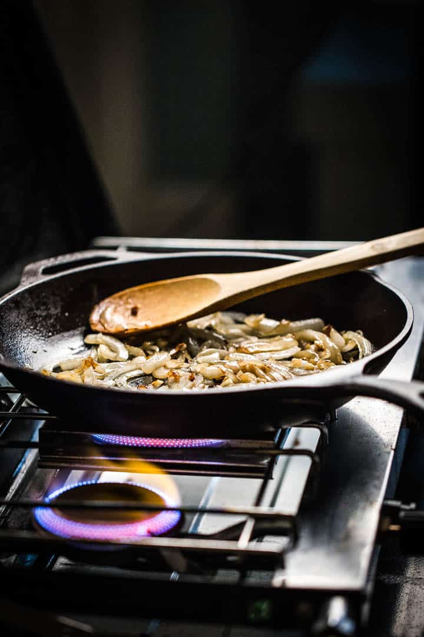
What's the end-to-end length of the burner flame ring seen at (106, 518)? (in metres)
0.093
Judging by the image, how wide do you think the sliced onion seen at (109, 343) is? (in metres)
0.008
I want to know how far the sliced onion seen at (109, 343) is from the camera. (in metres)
0.774
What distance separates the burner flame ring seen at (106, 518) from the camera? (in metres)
0.648
